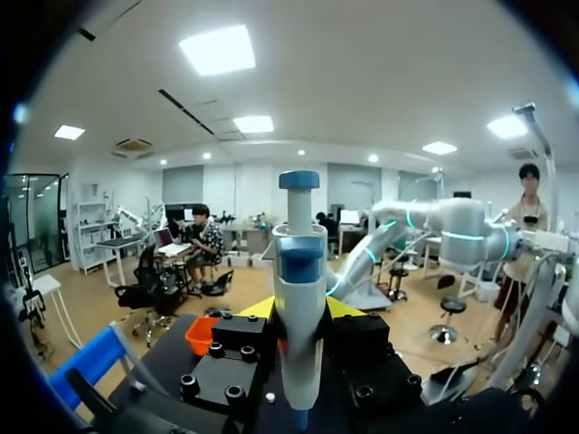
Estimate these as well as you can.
**Question:** How far do you reckon the pipette near (298, 299) is from the spot at (352, 216)? Answer in centimetres. Use a full sentence.
**Answer:** The estimated distance from the spot at (352, 216) to the pipette near (298, 299) is 549 cm.

**Question:** which one closer to camera, the spot at (224, 168) or the pipette near (298, 299)? Use a full sentence.
**Answer:** Looking at the spot at (224, 168) and the pipette near (298, 299), the camera sits closer to the pipette near (298, 299).

**Question:** Is the spot at (349, 68) in excess of 60 cm from the lens? Return a boolean.
**Answer:** True

**Question:** Who is nearer to the camera, the spot at (316, 134) or the spot at (352, 216)? Use a full sentence.
**Answer:** Of the spot at (316, 134) and the spot at (352, 216), the one in front from the camera's view is the spot at (316, 134).

**Question:** Pick the farther one: the spot at (386, 165) or the spot at (345, 273). Use a full sentence.
**Answer:** Measured from the camera, the farther of the spot at (386, 165) and the spot at (345, 273) is the spot at (386, 165).

**Question:** Tell me if the spot at (176, 220) is beyond 840 cm from the camera. Return a boolean.
**Answer:** False

